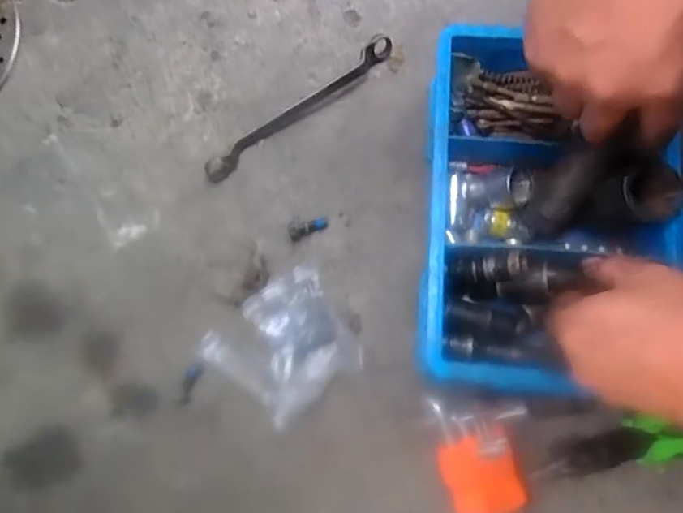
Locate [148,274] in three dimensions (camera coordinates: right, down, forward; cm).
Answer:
(-15.8, 1.5, 44.7)

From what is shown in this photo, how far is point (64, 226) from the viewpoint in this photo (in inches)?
17.89

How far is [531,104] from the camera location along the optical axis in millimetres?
438

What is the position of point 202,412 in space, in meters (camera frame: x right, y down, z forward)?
(-0.106, 0.119, 0.415)

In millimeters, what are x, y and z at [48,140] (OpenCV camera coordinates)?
(-253, -100, 472)

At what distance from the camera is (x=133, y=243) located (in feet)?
1.49

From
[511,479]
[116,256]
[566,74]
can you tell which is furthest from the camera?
[116,256]

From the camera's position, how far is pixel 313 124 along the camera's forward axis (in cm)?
47.5

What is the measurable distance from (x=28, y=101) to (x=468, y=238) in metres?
0.40

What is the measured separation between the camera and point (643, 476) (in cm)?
38.9

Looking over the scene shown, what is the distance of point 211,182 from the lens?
0.46 metres

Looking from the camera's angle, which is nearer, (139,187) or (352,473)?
(352,473)

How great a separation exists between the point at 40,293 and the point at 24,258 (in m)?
0.03

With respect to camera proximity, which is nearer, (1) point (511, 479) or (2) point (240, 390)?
(1) point (511, 479)

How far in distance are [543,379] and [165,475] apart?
0.28m

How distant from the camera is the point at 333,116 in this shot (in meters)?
0.48

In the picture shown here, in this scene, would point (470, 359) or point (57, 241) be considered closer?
point (470, 359)

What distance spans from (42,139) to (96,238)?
0.10 metres

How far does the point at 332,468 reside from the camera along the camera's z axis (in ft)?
1.31

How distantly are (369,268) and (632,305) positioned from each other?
7.82 inches

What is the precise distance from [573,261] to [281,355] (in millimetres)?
219

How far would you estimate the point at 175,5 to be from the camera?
1.642ft

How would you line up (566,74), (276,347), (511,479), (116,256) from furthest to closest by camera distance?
(116,256), (276,347), (511,479), (566,74)
